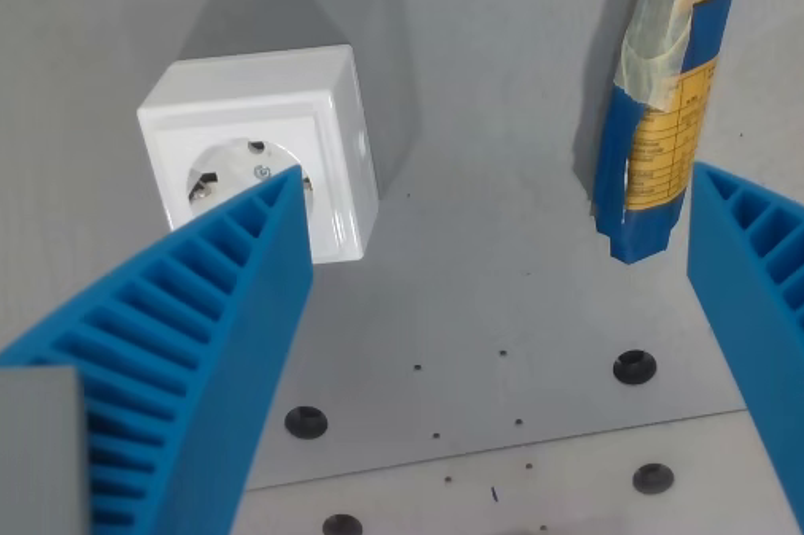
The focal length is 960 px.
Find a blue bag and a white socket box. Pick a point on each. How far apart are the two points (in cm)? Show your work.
Blue bag: at (682, 32), depth ≈ 30.4 cm
White socket box: at (269, 151), depth ≈ 31.9 cm
Difference in the image plane ≈ 13.9 cm
Depth difference = 31.9 - 30.4 = 1.5 cm
Straight-line distance = √(difference in the image plane² + depth difference²) = √(13.9² + 1.5²) = 14.0 cm
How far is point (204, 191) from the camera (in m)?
0.32
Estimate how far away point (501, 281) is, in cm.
38.5
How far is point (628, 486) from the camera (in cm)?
43.3
